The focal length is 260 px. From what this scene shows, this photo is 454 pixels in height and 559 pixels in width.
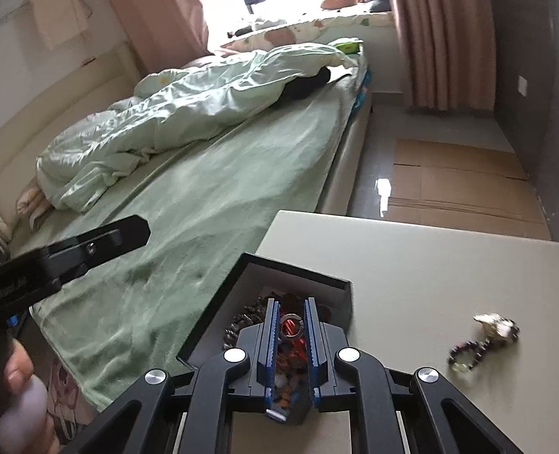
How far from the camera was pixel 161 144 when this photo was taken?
67.7 cm

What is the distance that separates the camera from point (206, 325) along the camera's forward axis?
0.20 meters

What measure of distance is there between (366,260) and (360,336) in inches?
3.30

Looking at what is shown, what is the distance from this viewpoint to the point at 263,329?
0.10 meters

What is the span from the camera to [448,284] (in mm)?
210

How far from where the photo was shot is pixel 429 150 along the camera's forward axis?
1.05 metres

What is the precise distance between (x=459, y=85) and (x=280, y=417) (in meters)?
1.69

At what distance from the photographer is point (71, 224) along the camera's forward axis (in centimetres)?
62.6

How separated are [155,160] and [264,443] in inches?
29.05

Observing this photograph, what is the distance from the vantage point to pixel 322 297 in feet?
0.70

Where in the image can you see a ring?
[291, 321]

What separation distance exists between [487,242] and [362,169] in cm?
91.9

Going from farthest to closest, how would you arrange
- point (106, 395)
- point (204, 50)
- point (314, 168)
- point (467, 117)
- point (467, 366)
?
point (204, 50)
point (467, 117)
point (314, 168)
point (106, 395)
point (467, 366)

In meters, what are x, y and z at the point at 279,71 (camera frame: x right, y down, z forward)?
(-0.004, -0.442, 0.642)

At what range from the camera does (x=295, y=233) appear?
1.036 ft

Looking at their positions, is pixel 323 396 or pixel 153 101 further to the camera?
pixel 153 101

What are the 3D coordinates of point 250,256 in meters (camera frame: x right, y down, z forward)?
(-0.027, 0.027, 0.234)

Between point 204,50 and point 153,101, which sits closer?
point 153,101
